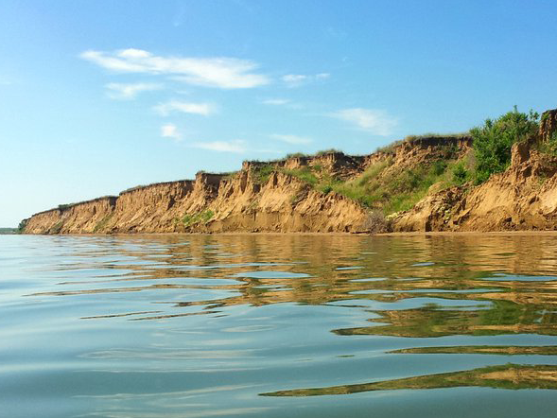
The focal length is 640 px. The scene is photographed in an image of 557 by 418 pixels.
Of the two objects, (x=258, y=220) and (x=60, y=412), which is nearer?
(x=60, y=412)

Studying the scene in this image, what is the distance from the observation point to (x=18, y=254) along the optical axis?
18813mm

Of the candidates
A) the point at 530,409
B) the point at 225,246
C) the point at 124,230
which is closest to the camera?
the point at 530,409

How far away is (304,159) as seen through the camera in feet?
193

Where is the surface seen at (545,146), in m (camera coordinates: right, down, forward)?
(14.14, -3.33, 32.99)

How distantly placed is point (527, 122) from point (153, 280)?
30.7 m

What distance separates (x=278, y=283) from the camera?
8.28 m

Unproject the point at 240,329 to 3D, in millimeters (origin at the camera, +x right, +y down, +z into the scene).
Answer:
(-265, 865, 4613)

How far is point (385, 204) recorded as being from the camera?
144 ft

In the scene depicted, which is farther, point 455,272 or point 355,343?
point 455,272

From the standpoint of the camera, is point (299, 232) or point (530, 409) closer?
point (530, 409)

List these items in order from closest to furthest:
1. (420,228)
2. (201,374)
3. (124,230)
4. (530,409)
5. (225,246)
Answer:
(530,409)
(201,374)
(225,246)
(420,228)
(124,230)

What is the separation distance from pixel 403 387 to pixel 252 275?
6.91 metres

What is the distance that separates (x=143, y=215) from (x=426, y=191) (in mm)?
46729

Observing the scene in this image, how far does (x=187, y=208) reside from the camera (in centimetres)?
7099

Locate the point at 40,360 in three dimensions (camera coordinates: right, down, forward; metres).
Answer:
(-1.37, 0.88, 3.82)

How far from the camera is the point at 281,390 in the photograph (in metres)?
2.93

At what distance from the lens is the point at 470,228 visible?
32599 mm

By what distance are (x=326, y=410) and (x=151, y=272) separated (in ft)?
28.1

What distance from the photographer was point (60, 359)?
3807mm

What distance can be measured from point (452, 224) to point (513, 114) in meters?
7.41

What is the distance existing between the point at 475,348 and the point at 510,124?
34.3 meters

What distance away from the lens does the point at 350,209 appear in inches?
1803
